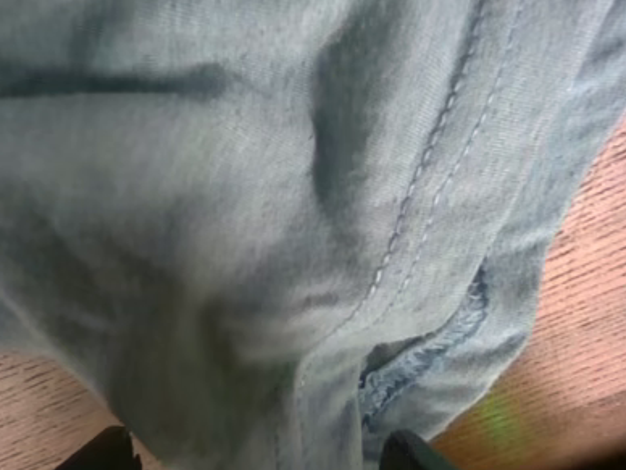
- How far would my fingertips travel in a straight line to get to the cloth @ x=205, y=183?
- approximately 4.9 cm
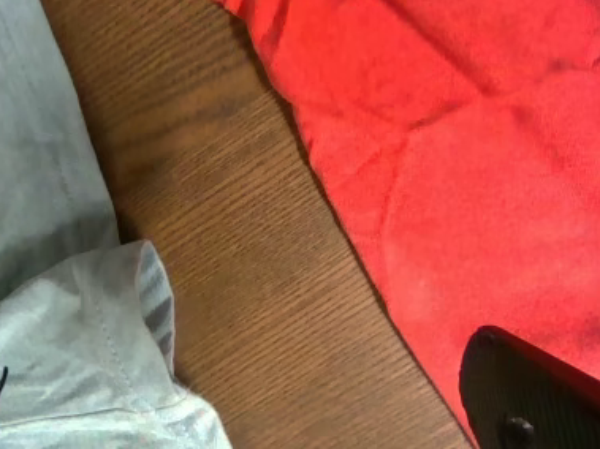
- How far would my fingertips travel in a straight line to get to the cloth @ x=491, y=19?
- approximately 14.5 cm
